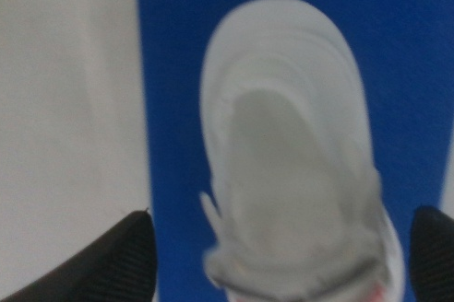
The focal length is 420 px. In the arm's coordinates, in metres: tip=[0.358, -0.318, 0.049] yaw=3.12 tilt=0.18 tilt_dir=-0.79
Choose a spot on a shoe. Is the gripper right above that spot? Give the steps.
Shoe: pixel (287, 145)
Spot straight below the gripper: (292, 201)
Error right in the picture ≈ 0.000 m
Error up in the picture ≈ 0.021 m
Picture right, in the arm's axes = (cos(yaw), sin(yaw)) = (cos(3.12), sin(3.12)) = (-1.000, 0.022)
Picture up, in the arm's axes = (-sin(yaw), cos(yaw)) = (-0.022, -1.000)
Move = error right × picture right + error up × picture up = 0.000 × (-1.000, 0.022) + 0.021 × (-0.022, -1.000) = (0.000, -0.021) m
Target = tip + move = (0.358, -0.318) + (0.000, -0.021) = (0.358, -0.339) m
Length of the move = √(0.000² + (-0.021)²) = 0.021 m
Lined up (within 0.02 m)? 0.021 ≥ 0.02, so no
